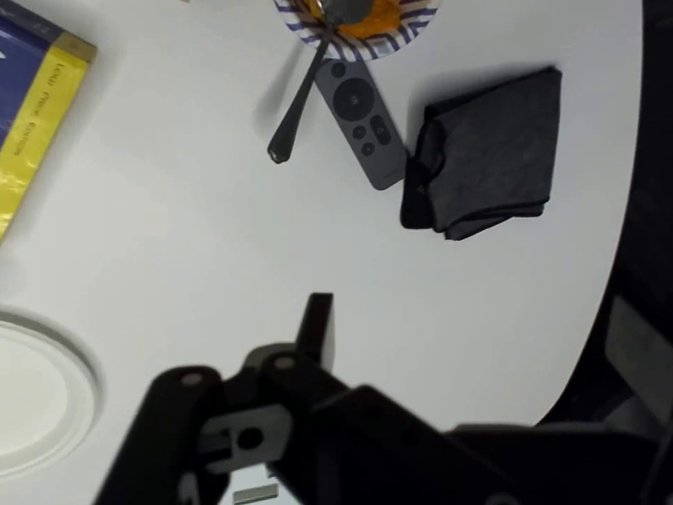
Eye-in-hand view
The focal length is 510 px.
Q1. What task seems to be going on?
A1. A robot gripper seems to be hovering over a table, perhaps to pick up or tidy the items on it.

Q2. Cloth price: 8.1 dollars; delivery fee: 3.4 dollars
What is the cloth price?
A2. 8.1 dollars

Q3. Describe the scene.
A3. A white table with a curved edge holds a bowl with a spoon in it, a grey remote control, a folded dark cloth, a white round dish and a blue and yellow item. A black gripper reaches in from the bottom of the view.

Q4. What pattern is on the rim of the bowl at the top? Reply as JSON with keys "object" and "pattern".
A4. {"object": "bowl", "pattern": "striped or zigzag"}

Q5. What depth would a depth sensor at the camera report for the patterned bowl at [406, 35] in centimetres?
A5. Close to 41.7 cm.

